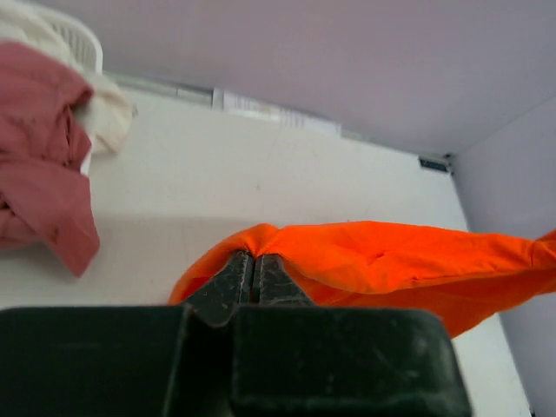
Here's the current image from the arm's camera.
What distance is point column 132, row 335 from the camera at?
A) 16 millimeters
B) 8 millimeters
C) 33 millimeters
C
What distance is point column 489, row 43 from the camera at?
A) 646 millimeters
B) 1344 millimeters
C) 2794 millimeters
A
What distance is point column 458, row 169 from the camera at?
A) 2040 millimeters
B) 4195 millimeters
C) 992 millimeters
C
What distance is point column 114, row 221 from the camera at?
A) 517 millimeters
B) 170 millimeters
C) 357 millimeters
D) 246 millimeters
A
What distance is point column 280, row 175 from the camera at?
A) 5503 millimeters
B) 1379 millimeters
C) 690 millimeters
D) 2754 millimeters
C
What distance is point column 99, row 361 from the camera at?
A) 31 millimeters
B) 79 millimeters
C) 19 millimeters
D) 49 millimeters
A
